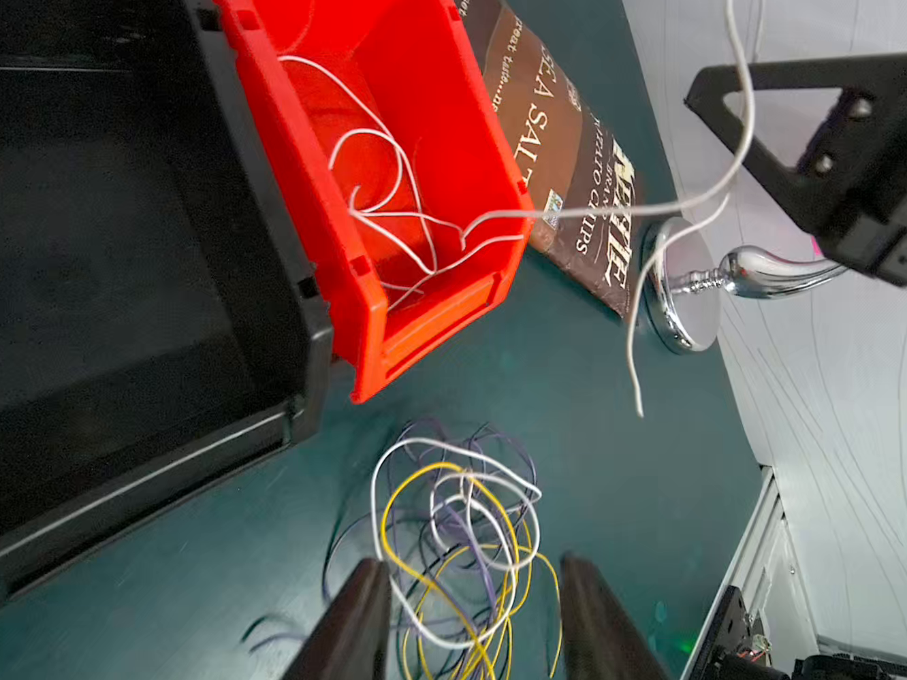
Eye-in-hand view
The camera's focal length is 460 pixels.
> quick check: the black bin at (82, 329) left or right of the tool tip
left
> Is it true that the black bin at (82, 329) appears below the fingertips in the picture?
no
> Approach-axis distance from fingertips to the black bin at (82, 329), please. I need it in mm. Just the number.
96
